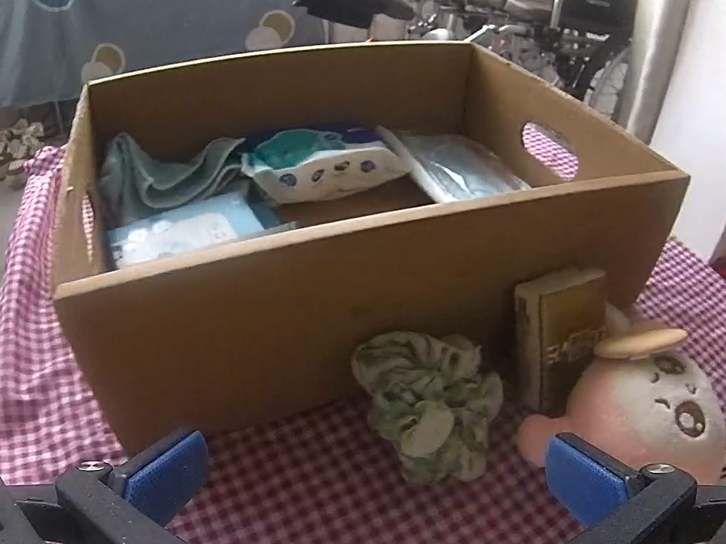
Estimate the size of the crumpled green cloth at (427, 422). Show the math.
Real size ≈ 7.4 cm
Edge pixels: (427, 334), (427, 483)
Apparent size = 483 − 334 = 149 px
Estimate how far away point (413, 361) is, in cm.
25.8
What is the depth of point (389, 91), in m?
0.463
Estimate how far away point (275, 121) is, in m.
0.438
